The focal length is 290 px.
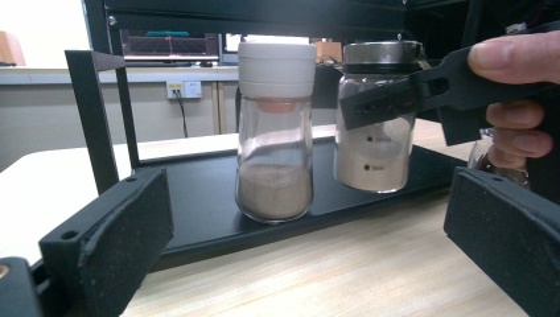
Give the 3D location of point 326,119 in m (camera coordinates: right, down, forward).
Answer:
(0.369, -0.316, 2.278)

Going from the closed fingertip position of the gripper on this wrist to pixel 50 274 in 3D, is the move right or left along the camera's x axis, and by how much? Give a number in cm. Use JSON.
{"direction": "left", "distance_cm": 5.3}

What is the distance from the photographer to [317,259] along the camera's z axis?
249 millimetres

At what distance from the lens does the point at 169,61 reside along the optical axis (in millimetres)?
2067

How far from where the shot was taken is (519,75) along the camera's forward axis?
0.147m

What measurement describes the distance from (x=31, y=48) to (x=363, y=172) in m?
2.362

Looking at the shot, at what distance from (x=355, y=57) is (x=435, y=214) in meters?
0.198

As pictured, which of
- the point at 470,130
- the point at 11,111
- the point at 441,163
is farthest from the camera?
the point at 11,111

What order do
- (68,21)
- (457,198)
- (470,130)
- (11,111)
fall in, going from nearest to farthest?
(457,198) < (470,130) < (11,111) < (68,21)

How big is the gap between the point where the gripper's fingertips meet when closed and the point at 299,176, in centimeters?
15.9

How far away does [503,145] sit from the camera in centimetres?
19.3

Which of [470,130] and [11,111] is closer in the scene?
[470,130]

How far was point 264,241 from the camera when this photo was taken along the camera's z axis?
27.3cm

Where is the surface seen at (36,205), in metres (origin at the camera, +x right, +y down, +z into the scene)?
(-0.283, 0.053, 0.329)

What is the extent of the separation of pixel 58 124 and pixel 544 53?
1.965 metres

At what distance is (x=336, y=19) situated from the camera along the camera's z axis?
43.7 cm

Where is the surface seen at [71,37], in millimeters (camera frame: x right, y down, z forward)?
(-1367, -799, 1866)

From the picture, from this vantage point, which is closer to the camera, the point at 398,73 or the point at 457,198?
the point at 457,198

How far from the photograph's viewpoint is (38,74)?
4.867 feet

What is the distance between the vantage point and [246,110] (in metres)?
0.258

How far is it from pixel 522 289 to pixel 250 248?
217mm

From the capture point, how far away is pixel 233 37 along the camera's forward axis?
217.8 centimetres

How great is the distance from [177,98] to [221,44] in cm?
68.4

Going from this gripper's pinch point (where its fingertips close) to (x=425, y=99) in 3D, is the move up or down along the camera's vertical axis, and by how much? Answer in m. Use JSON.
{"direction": "up", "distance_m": 0.045}

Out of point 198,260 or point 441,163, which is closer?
point 198,260

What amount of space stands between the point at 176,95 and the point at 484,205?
6.129 ft

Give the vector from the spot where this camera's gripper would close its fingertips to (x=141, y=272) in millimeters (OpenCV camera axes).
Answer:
(-47, 23, -36)
